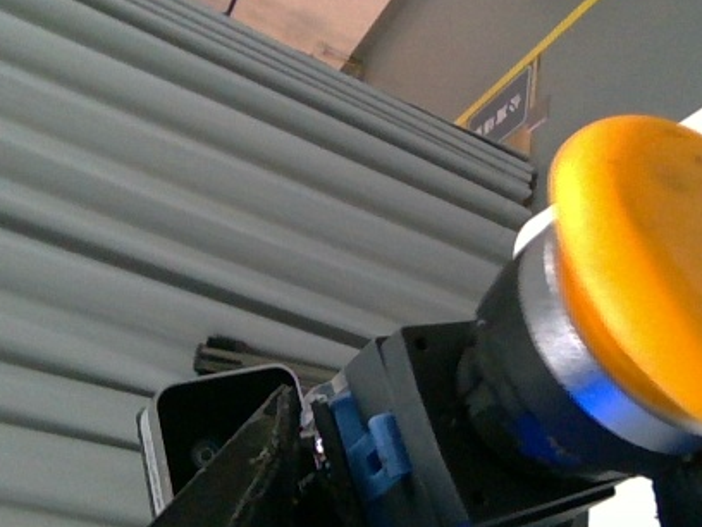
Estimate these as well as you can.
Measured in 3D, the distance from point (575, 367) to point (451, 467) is 2.6cm.
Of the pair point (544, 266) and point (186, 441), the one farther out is point (186, 441).
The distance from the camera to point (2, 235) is 143.4cm.
